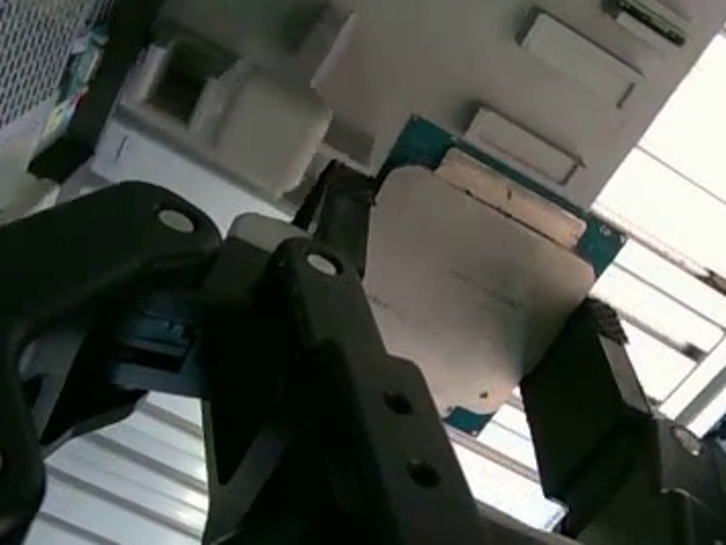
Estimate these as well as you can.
Which has the larger distance to the camera, point (543, 466) or point (445, 443)?
=> Point (543, 466).
